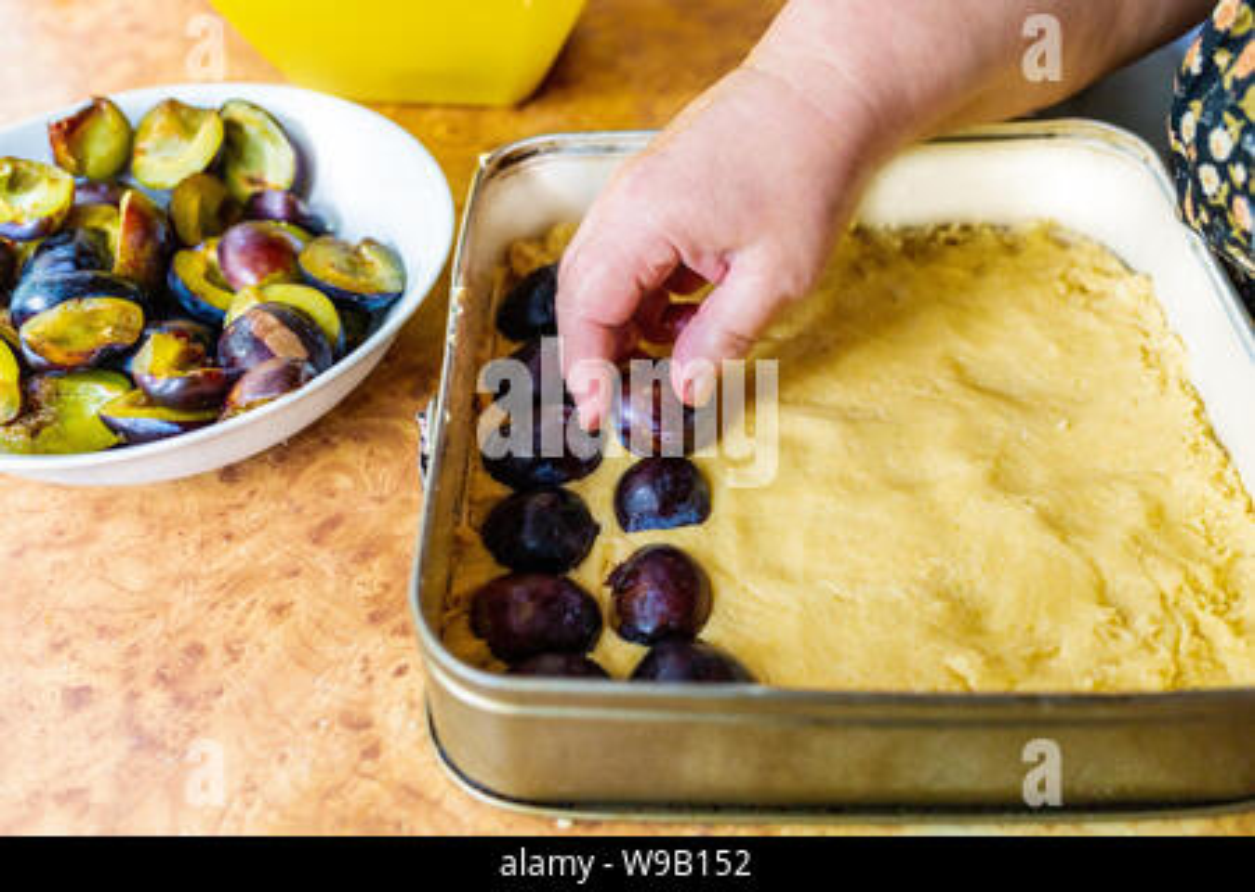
Judging by eye, the halved plum @ x=68, y=291 is 57.4 cm from the camera.
The point at x=517, y=380 appears at a camera distance of 58.5 cm.
The estimated depth of the dark purple plum @ x=534, y=617 from the camera is 51.1 cm.
From the viewpoint, the point at x=603, y=519 is farther than the point at x=1175, y=709 by approximately 9.8 cm.
The distance between the lens and the point at x=377, y=422 is 61.8 cm.
As the crow flies, the halved plum @ x=68, y=291 to the dark purple plum @ x=534, y=617 is 20.3 cm.
